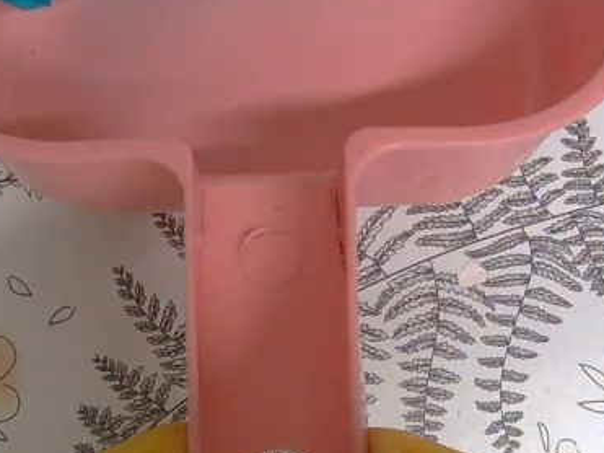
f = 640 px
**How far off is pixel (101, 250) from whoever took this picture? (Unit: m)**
0.150 m

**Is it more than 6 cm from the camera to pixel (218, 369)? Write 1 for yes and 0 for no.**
1

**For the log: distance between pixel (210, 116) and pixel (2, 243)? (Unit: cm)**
5.9 cm

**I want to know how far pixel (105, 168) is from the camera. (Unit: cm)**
10.3 cm

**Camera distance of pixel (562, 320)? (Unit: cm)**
15.8 cm

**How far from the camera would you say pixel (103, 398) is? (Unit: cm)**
14.4 cm

